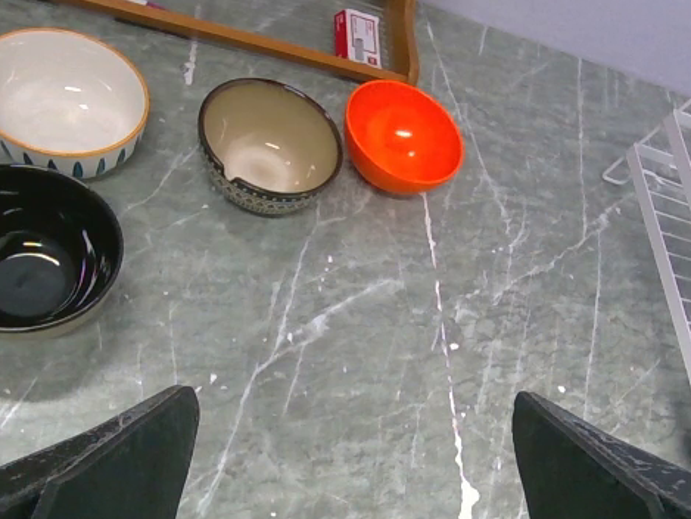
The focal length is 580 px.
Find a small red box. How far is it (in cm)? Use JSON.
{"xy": [357, 36], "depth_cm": 57.3}
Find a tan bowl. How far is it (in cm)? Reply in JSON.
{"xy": [268, 139], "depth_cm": 47.9}
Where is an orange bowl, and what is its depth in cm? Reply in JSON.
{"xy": [402, 134], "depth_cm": 53.8}
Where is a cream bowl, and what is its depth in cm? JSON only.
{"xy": [58, 95], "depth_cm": 42.6}
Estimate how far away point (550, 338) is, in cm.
53.9
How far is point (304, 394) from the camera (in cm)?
42.4
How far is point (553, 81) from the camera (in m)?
0.722
